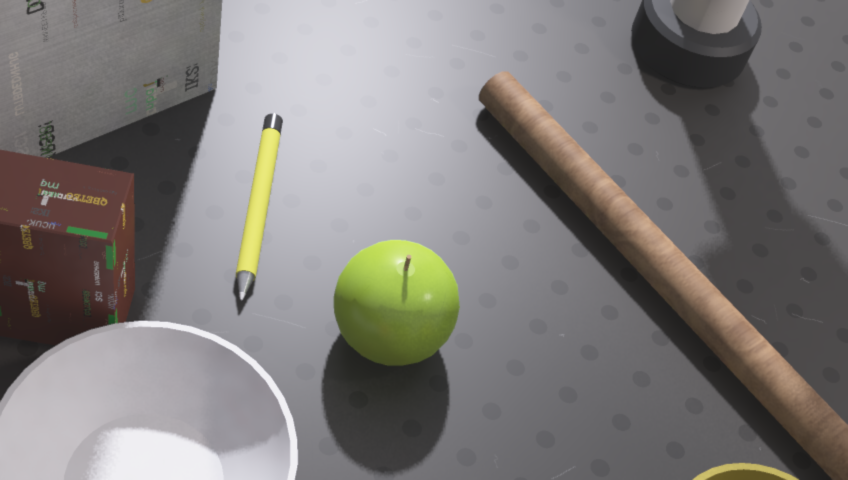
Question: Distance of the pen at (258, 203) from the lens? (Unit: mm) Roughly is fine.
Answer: About 698 millimetres.

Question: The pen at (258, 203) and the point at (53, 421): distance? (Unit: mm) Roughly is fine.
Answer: About 165 millimetres.

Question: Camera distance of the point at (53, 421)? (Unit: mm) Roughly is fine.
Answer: About 598 millimetres.

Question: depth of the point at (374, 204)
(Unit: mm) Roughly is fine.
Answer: About 725 millimetres.

